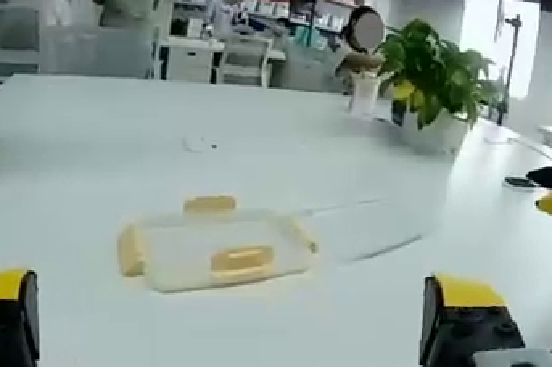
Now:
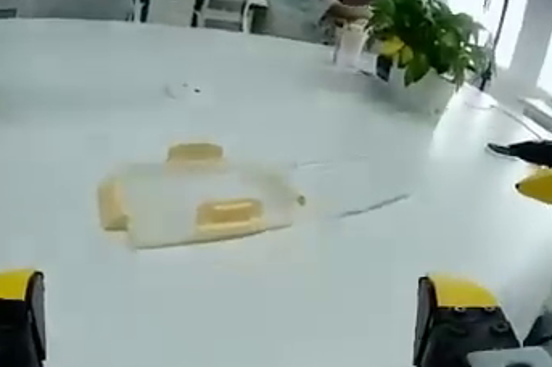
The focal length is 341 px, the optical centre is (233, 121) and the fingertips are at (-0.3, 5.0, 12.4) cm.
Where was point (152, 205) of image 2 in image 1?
[169, 253]
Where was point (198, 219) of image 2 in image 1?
[213, 266]
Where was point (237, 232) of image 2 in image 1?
[251, 278]
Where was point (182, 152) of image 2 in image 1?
[198, 205]
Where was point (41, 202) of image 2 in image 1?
[62, 247]
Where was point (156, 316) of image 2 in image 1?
[171, 352]
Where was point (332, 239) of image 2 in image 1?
[347, 281]
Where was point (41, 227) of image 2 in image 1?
[59, 267]
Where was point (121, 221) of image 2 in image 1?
[138, 266]
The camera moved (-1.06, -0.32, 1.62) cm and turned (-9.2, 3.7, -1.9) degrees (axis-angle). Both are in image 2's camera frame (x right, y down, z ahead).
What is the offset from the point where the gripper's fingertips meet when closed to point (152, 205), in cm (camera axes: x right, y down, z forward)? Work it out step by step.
Same point in image 1: (169, 253)
Lens distortion: too large to triangulate
Estimated depth: about 30.3 cm
Right of the camera: about -7.5 cm
Down from the camera: about 7.8 cm
Offset = (right, down, depth) - fingertips = (-7.5, 7.8, 30.3) - (-0.3, 5.0, 12.4) = (-7.2, 2.8, 17.9) cm
If I closed now, would that point be between the fingertips? no
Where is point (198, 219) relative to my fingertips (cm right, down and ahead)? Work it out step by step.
Same point in image 1: (213, 266)
Lens distortion: too large to triangulate
Estimated depth: about 27.8 cm
Right of the camera: about -2.9 cm
Down from the camera: about 8.3 cm
Offset = (right, down, depth) - fingertips = (-2.9, 8.3, 27.8) - (-0.3, 5.0, 12.4) = (-2.6, 3.3, 15.4) cm
If I closed now, would that point be between the fingertips? no
